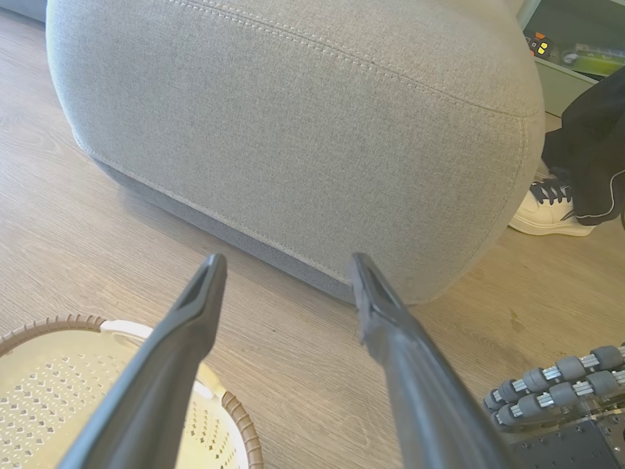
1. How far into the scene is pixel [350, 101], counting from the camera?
25.5 cm
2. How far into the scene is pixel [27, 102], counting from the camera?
65.8 cm
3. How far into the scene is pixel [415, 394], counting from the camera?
6.4 cm
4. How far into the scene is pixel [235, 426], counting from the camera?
22.7 cm
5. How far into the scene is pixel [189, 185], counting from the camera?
38.0 cm
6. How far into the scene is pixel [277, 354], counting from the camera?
42.3 cm
